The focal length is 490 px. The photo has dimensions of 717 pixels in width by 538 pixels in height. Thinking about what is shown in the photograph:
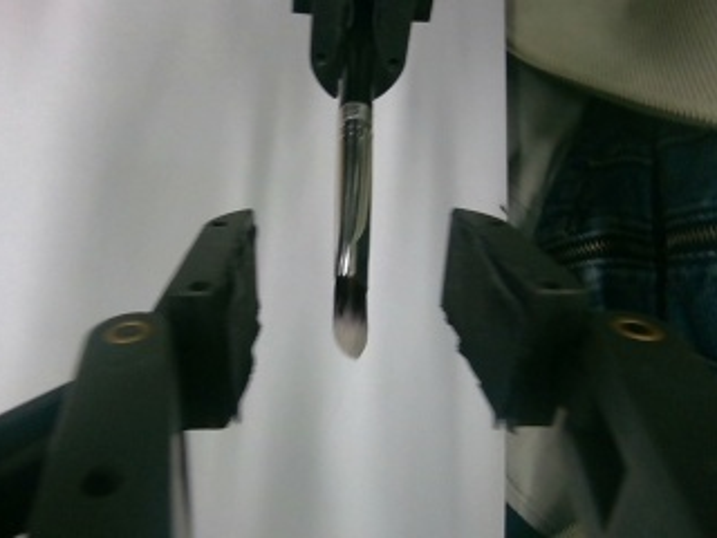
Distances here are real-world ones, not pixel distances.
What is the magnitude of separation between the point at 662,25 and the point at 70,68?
0.877 feet

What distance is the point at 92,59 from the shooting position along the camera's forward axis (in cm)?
19.0

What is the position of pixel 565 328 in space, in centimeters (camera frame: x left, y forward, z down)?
(-3.3, 8.2, 1.0)

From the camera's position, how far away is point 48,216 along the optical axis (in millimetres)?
178

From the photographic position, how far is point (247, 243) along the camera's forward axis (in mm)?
101

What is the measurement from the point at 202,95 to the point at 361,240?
126 millimetres

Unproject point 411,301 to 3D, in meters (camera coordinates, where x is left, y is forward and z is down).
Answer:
(-0.020, 0.192, 0.013)

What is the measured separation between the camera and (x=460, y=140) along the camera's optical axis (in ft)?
0.675

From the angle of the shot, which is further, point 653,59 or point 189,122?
point 653,59

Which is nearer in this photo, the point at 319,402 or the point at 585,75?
the point at 319,402

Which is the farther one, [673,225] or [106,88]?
[673,225]

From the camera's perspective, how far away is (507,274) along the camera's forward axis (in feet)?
0.288

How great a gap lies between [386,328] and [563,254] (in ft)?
0.424

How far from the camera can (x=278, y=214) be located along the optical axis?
190mm

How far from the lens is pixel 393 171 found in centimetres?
19.9

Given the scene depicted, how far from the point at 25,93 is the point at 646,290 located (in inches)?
11.67

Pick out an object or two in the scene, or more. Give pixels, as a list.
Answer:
- thin makeup brush [352,211]

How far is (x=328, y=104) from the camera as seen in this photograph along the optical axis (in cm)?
20.0
